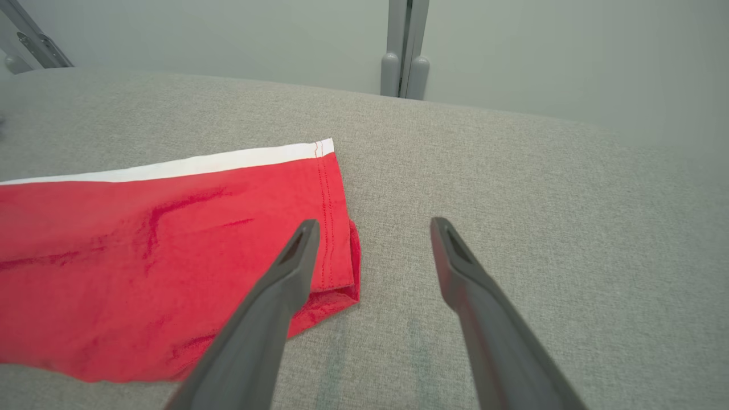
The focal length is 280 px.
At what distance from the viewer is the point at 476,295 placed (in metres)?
0.075

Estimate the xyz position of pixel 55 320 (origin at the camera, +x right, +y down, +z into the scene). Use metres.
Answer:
(-0.187, 0.071, 0.159)

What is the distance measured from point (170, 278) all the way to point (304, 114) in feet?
0.697

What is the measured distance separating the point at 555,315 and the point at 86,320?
308 millimetres

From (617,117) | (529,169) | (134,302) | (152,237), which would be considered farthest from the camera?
(617,117)

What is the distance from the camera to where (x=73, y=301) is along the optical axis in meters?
0.166

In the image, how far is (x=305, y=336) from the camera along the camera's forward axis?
0.186m

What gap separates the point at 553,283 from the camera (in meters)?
0.210

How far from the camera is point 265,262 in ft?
0.630

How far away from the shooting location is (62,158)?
0.893 ft

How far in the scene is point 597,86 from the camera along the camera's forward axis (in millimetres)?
604

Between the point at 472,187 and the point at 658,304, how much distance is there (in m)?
0.165

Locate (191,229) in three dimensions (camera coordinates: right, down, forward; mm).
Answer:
(-126, 18, 201)

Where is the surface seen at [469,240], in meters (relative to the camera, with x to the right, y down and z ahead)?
(0.086, 0.029, 0.227)

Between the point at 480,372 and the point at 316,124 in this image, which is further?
the point at 316,124

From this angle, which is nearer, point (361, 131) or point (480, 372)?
point (480, 372)

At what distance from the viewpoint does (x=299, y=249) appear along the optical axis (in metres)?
0.089

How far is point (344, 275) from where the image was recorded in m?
0.182

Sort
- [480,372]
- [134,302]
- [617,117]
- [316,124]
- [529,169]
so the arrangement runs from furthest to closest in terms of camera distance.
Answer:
1. [617,117]
2. [316,124]
3. [529,169]
4. [134,302]
5. [480,372]

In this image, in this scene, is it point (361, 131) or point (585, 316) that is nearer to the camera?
point (585, 316)

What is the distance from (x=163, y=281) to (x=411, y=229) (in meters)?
0.181

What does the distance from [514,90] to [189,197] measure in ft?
2.328

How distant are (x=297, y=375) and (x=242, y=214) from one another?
11.7 centimetres
